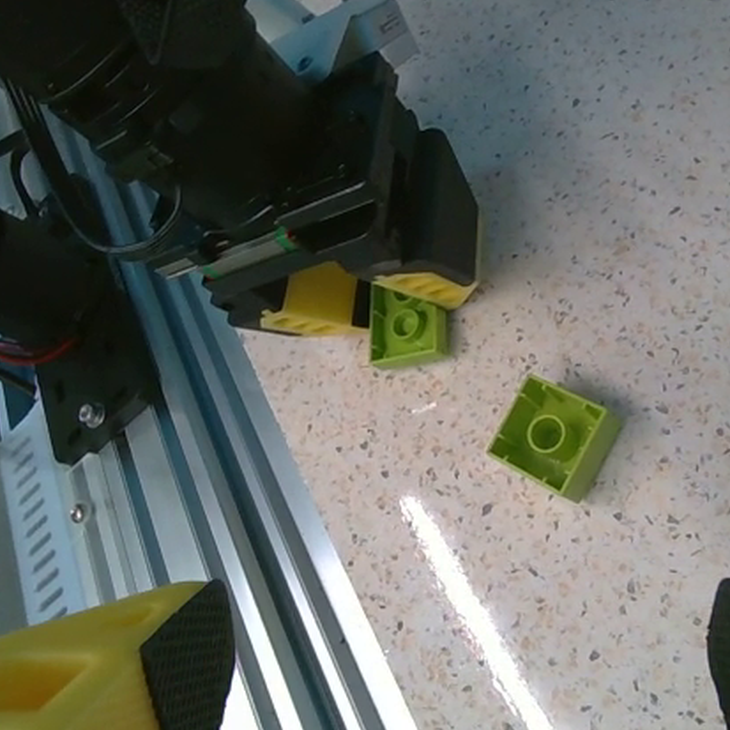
1. sideways offset the lego at (x=557, y=435) vs gripper
(1) 31 millimetres to the left (2) 31 millimetres to the right
2
2. How far must the end effector move forward until its tips are level with the lego at (x=557, y=435)?
(1) 133 millimetres (2) 20 millimetres (3) 71 millimetres (4) 38 millimetres
1
